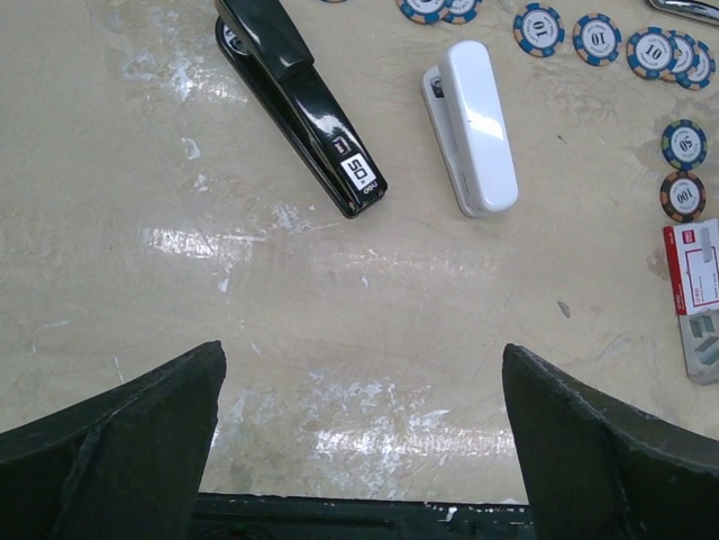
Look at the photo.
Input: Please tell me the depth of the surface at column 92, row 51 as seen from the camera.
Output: 0.305 m
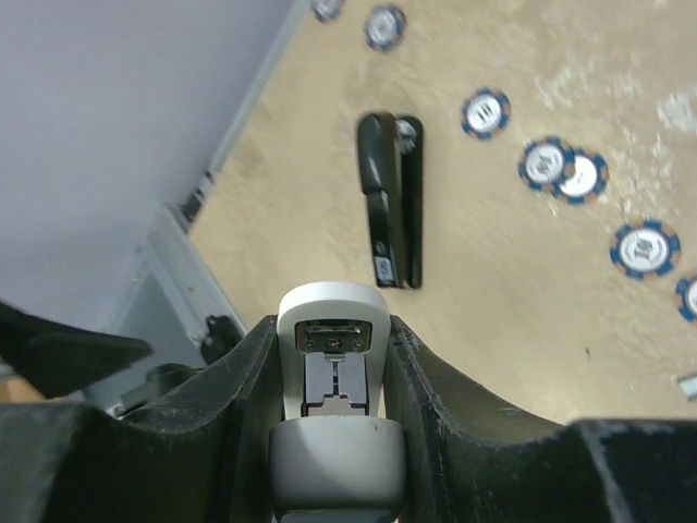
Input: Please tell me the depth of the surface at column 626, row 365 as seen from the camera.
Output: 0.325 m
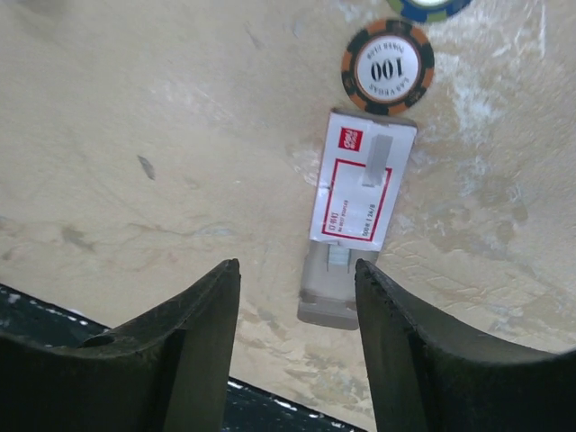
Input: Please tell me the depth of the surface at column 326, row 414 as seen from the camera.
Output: 0.299 m
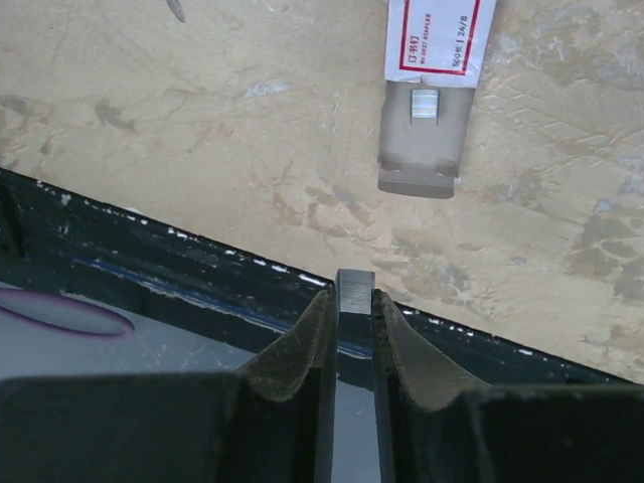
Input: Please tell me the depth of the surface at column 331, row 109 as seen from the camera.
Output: 0.210 m
